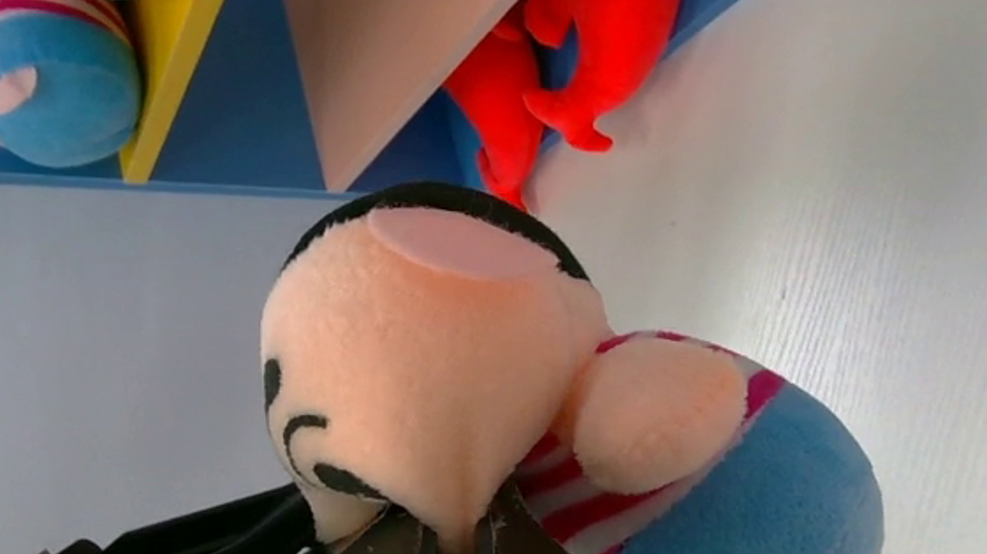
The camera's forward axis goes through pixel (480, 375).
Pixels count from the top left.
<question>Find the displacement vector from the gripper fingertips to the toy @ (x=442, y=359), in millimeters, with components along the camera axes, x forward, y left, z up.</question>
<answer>-46, 2, 22</answer>
